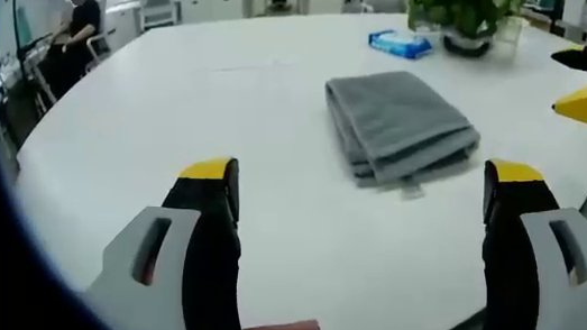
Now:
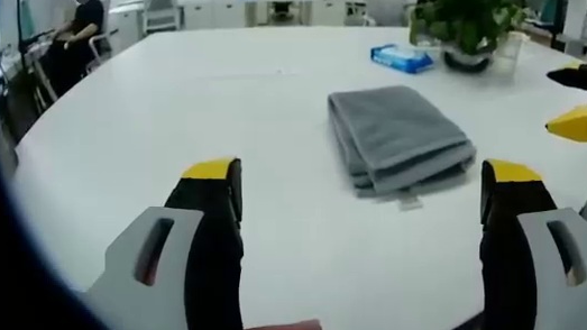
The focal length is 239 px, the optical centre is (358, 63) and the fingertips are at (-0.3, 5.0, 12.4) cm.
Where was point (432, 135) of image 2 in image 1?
[434, 120]
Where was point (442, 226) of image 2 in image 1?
[446, 216]
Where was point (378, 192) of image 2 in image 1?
[380, 181]
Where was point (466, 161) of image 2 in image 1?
[469, 146]
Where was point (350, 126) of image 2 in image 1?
[349, 113]
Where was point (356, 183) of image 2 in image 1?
[356, 172]
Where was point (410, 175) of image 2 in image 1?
[412, 163]
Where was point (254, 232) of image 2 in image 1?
[253, 227]
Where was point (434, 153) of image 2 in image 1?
[437, 139]
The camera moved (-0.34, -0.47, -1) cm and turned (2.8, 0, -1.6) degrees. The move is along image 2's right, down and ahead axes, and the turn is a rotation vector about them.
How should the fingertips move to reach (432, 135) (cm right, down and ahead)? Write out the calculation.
In image 1: (434, 120)
Lens distortion: small
Corrected for the turn = (434, 120) rotated by (-2.8, 0, 1.6) degrees = (433, 135)
Parallax in x = 433 - 432 = 1 px, too small to triangulate
Depth by eye ≈ 29.6 cm
Right of the camera ≈ 9.9 cm
Down from the camera ≈ 9.5 cm
Offset = (right, down, depth) - fingertips = (9.9, 9.5, 29.6) - (-0.3, 5.0, 12.4) = (10.2, 4.5, 17.2) cm
Is that point where the fingertips would close? no
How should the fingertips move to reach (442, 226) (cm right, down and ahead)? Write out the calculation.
In image 1: (446, 216)
Lens distortion: too large to triangulate
Depth by eye ≈ 20.2 cm
Right of the camera ≈ 9.2 cm
Down from the camera ≈ 17.7 cm
Offset = (right, down, depth) - fingertips = (9.2, 17.7, 20.2) - (-0.3, 5.0, 12.4) = (9.5, 12.7, 7.8) cm
Is that point where the fingertips would close? no
